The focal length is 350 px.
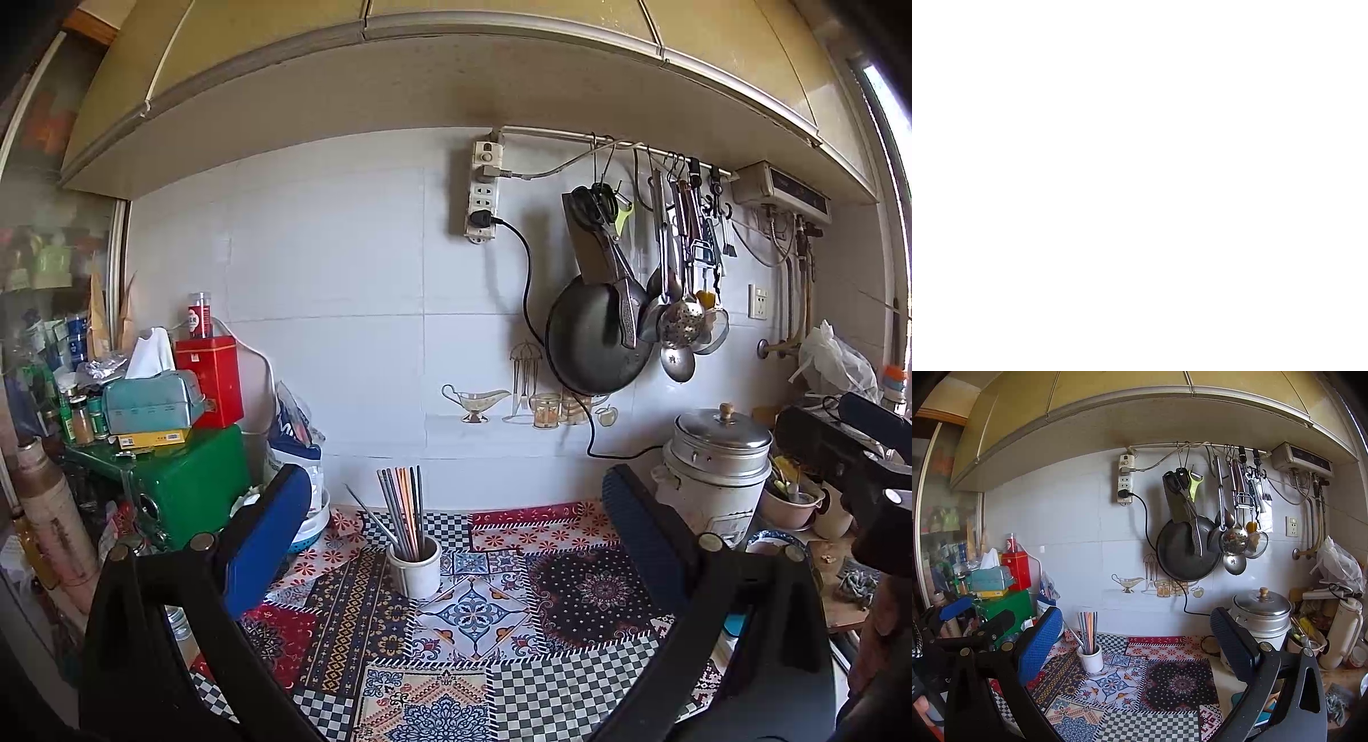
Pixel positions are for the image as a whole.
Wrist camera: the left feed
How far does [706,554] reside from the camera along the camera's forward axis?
6.1 cm

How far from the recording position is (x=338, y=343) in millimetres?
672

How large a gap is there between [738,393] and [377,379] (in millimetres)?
889

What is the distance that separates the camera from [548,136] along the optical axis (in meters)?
0.551

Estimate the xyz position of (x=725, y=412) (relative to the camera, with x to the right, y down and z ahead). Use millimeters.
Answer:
(538, 90, 546)

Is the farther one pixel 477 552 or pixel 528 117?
pixel 477 552

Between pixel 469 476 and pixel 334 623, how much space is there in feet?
1.351

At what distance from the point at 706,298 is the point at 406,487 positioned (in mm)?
697

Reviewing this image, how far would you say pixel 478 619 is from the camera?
1.526 feet

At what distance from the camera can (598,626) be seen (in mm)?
422

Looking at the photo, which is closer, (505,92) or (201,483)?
(505,92)

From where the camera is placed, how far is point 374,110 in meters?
0.489

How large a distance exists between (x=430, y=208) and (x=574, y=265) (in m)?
0.299

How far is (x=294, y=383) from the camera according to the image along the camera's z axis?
68.7 centimetres

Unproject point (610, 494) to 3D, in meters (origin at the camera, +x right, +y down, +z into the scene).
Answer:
(0.052, 0.043, 0.106)

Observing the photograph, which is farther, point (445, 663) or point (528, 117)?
point (528, 117)

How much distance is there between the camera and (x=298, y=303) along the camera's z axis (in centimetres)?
65.6
